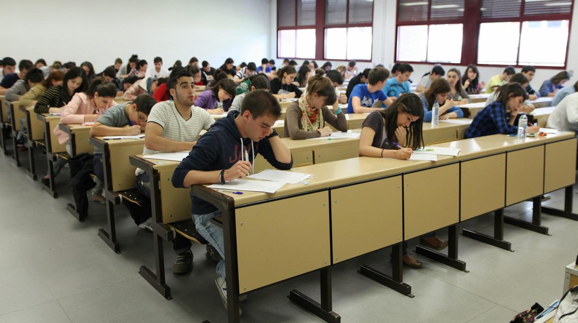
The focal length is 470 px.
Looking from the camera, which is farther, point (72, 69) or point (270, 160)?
point (72, 69)

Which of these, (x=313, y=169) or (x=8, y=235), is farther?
(x=8, y=235)

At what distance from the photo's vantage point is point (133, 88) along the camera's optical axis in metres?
6.46

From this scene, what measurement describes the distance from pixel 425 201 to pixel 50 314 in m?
2.15

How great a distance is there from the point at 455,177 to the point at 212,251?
5.36 feet

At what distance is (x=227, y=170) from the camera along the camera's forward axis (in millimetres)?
2182

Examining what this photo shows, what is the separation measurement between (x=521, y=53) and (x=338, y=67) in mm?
4213

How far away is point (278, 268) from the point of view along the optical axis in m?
2.18

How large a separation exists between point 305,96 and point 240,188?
5.60 feet

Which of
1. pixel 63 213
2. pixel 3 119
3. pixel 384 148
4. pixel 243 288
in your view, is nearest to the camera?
pixel 243 288

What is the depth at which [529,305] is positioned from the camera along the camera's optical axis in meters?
2.53

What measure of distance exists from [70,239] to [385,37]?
37.3 ft

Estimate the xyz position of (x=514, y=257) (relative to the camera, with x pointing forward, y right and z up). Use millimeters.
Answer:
(3186, 1525, -646)

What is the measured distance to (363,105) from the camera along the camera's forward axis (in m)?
5.37

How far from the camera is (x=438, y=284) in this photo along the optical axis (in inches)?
110

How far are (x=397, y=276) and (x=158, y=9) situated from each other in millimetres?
13545

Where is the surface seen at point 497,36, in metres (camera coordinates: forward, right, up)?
(10.86, 4.81, 2.87)

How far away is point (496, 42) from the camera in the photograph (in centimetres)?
1088

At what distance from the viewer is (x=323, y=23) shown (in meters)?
15.0

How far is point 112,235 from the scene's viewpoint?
10.9 feet

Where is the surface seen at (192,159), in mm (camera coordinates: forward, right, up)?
(2252, -459, 8)

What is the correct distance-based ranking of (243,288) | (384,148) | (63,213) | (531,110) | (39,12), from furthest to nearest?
1. (39,12)
2. (531,110)
3. (63,213)
4. (384,148)
5. (243,288)

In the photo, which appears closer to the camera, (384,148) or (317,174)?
(317,174)
